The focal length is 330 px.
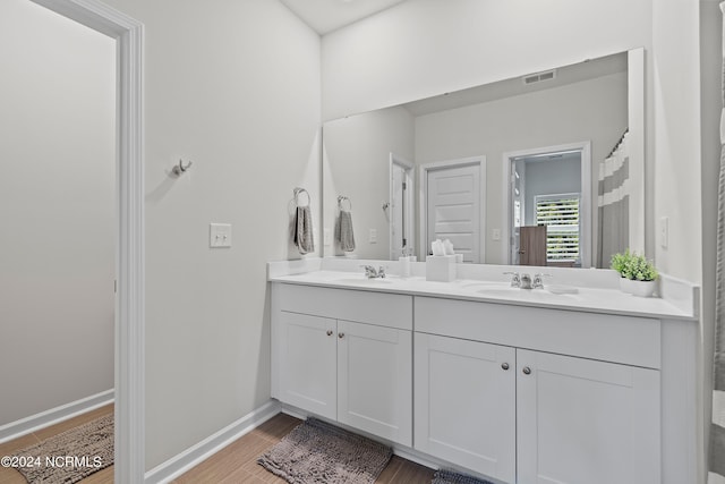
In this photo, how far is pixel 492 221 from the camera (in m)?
1.93

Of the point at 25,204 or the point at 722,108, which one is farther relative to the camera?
the point at 25,204

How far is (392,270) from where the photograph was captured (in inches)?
88.6

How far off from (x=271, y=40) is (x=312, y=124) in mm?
580

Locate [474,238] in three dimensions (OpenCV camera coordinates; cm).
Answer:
(66, -2, 199)

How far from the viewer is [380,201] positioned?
2.32m

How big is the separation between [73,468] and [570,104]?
3048 millimetres

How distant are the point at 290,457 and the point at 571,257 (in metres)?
1.74

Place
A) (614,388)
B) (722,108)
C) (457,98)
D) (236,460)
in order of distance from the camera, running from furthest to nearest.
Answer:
(457,98), (236,460), (614,388), (722,108)

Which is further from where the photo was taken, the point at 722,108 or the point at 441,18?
the point at 441,18

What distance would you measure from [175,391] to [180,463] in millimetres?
340

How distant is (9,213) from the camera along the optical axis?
73.6 inches

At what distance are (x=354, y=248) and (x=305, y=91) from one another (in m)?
1.19

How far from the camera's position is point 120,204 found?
55.4 inches

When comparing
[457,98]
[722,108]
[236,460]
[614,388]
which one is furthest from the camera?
[457,98]

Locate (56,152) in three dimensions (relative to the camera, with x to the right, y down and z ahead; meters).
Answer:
(-1.87, -0.55, 2.05)

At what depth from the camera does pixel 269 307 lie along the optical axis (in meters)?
2.10

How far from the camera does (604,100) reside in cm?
165

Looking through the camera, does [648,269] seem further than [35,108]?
No

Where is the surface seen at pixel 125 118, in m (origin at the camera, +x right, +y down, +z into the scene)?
(-0.99, -0.52, 1.40)

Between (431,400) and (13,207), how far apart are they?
247 cm

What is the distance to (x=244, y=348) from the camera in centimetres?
193

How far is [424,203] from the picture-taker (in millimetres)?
2145
